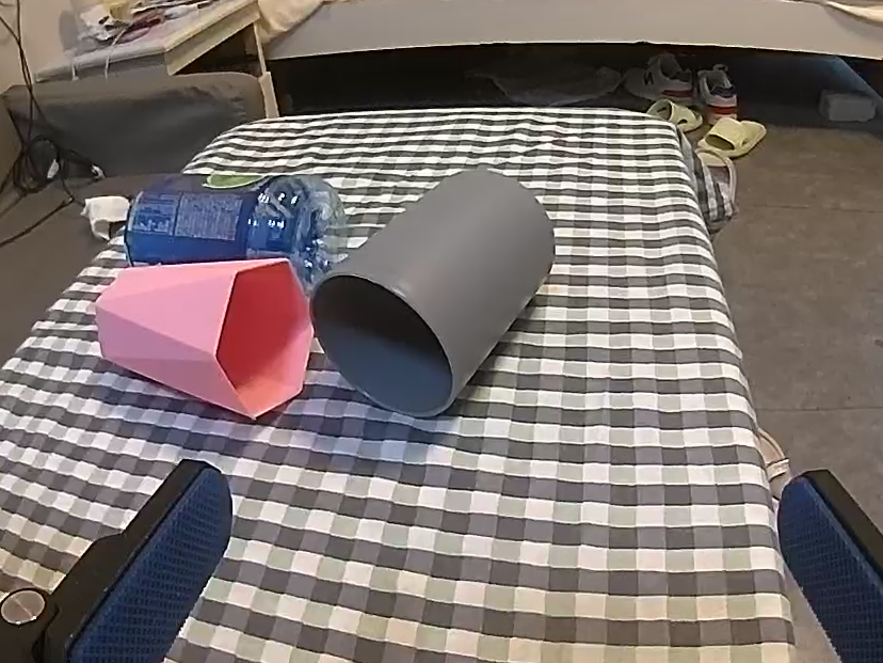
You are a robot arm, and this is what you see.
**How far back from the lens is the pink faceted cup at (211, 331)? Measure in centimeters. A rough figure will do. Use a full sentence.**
The scene depth at the pink faceted cup at (211, 331) is 24 centimetres.

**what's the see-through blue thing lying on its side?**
it's a large plastic bottle with a label on it.

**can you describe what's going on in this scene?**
a few containers are lying on their sides on a black and white checkered cloth, including a pink faceted one, a grey cylinder and a blue plastic bottle. the open gripper is in the foreground, and there are some shoes and slippers on the floor in the background.

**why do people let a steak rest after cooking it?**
resting helps the meat hold onto its juices when you slice it.

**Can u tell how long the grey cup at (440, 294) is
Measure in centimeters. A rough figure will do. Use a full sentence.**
Tip to tip, the grey cup at (440, 294) measures about 12 centimetres.

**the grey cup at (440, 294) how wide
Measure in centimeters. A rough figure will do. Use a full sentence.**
The span of the grey cup at (440, 294) from edge to edge is 7 centimetres.

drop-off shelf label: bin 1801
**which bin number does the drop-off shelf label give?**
the label says bin 1801.

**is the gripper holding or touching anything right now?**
no, nothing

